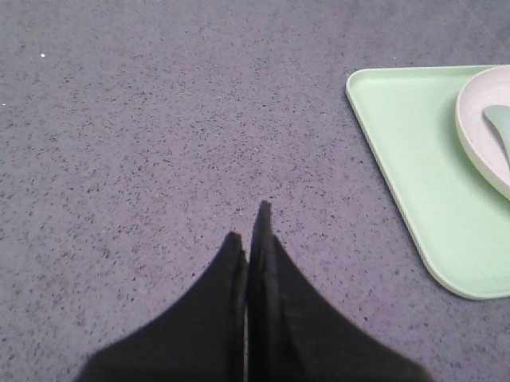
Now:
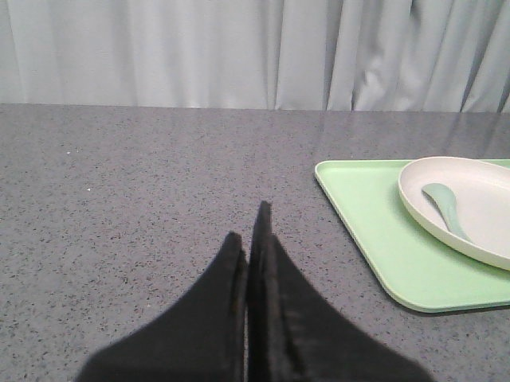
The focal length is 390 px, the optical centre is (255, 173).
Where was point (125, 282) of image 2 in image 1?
[106, 256]
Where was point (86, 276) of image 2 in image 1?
[58, 248]
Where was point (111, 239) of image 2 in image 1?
[88, 192]
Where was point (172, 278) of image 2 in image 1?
[163, 249]
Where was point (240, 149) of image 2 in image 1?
[250, 48]
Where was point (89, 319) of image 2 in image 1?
[63, 309]
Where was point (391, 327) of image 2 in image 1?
[430, 317]
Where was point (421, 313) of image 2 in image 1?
[469, 299]
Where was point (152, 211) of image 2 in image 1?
[138, 149]
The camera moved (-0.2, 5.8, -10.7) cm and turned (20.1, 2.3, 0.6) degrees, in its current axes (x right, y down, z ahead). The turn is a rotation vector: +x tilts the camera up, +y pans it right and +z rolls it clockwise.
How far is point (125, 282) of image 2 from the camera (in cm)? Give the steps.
Same point in image 1: (106, 256)
Lens distortion: small
Without the rotation = (106, 256) rotated by (-20.1, -2.3, -0.6) degrees = (64, 423)
Disparity in y = 423 - 282 = 141 px
Pixels from centre = 423 - 173 = 250 px
Depth = (focal length * move down - pixels from centre * move ahead) / disparity = (390 * 5.8 - 250 * (-10.7)) / 141 = (2262 - (-2675)) / 141 = 4937 / 141 = 35.0 cm
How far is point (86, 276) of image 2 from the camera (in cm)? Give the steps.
Same point in image 1: (58, 248)
Lens distortion: small
Without the rotation = (58, 248) rotated by (-20.1, -2.3, -0.6) degrees = (8, 414)
Disparity in y = 414 - 276 = 138 px
Pixels from centre = 414 - 173 = 241 px
Depth = (focal length * move down - pixels from centre * move ahead) / disparity = (390 * 5.8 - 241 * (-10.7)) / 138 = (2262 - (-2578.7)) / 138 = 4840.7 / 138 = 35.1 cm
